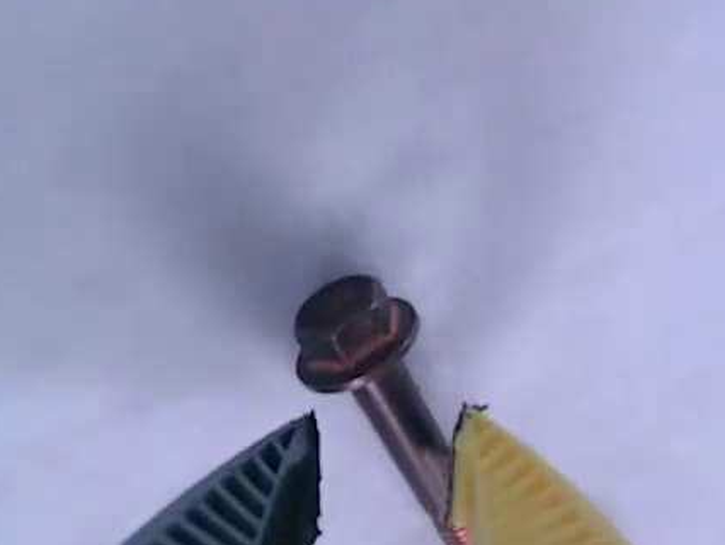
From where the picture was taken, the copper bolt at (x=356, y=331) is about 121 mm away.
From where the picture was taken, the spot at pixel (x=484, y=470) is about 110 mm away.
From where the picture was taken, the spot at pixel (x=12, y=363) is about 131 mm away.
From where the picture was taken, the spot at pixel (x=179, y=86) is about 121 mm away.
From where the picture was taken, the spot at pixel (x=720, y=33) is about 125 mm away.
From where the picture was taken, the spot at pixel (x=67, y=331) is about 131 mm away.
